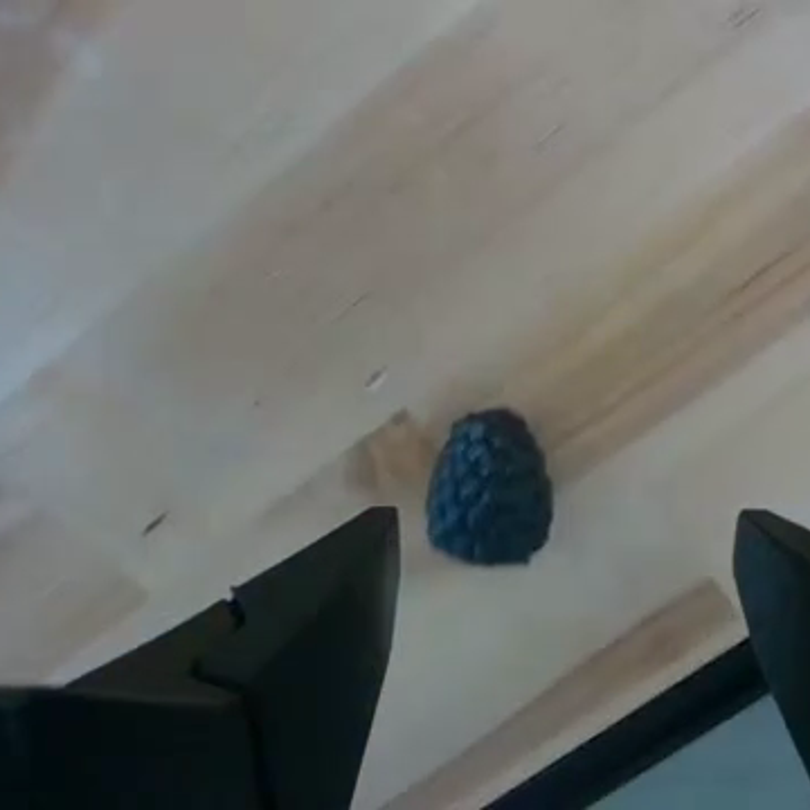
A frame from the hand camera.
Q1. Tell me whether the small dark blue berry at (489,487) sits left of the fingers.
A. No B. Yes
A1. B

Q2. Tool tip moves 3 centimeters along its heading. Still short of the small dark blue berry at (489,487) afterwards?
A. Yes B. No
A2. B

